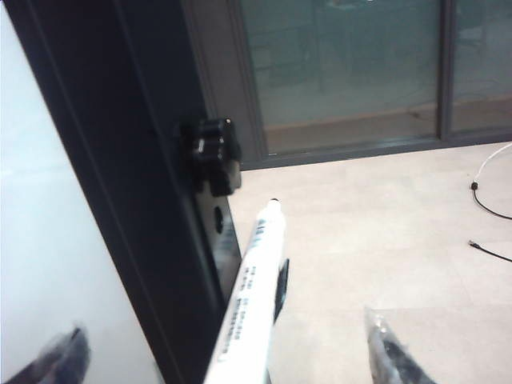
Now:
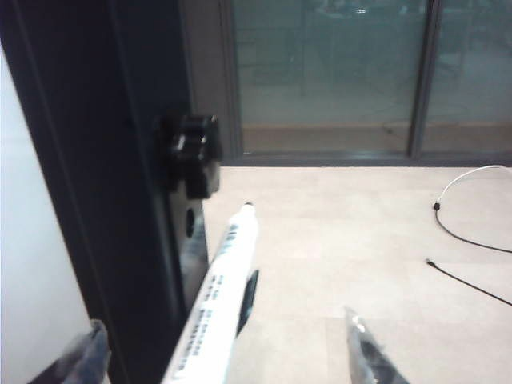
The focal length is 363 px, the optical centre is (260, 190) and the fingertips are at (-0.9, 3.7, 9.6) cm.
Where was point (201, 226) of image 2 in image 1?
[230, 225]
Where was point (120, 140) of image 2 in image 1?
[146, 149]
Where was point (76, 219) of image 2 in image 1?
[116, 227]
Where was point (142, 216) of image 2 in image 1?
[174, 216]
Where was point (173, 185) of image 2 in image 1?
[198, 186]
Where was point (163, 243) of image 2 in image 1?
[196, 240]
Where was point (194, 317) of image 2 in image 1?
[233, 306]
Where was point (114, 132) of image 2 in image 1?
[139, 142]
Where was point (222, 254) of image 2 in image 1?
[252, 247]
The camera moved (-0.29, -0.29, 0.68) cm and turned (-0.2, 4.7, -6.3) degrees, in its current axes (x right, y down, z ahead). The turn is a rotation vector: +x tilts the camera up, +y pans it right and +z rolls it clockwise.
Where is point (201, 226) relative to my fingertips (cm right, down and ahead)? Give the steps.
Same point in image 1: (230, 225)
Lens distortion: small
Corrected for the turn = (230, 225) rotated by (0.2, -4.7, 6.3) degrees = (196, 219)
Disparity in y = 219 - 226 = -7 px, too small to triangulate
Estimated depth ≈ 12.9 cm
Right of the camera = (x - centre x) · depth / focal length = (201 - 260) · 12.9 / 363 = -2.1 cm
Down from the camera = (y - centre y) · depth / focal length = (226 - 190) · 12.9 / 363 = 1.3 cm
Offset = (right, down, depth) - fingertips = (-2.1, 1.3, 12.9) - (-0.9, 3.7, 9.6) = (-1.2, -2.4, 3.3) cm
Is that point where the fingertips would close? no
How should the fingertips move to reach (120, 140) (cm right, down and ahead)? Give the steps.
Same point in image 1: (146, 149)
Lens distortion: small
Corrected for the turn = (146, 149) rotated by (0.2, -4.7, 6.3) degrees = (118, 132)
Disparity in y = 132 - 140 = -8 px, too small to triangulate
Estimated depth ≈ 8.0 cm
Right of the camera = (x - centre x) · depth / focal length = (120 - 260) · 8.0 / 363 = -3.1 cm
Down from the camera = (y - centre y) · depth / focal length = (140 - 190) · 8.0 / 363 = -1.1 cm
Offset = (right, down, depth) - fingertips = (-3.1, -1.1, 8.0) - (-0.9, 3.7, 9.6) = (-2.2, -4.8, -1.6) cm
Is that point where the fingertips would close? no
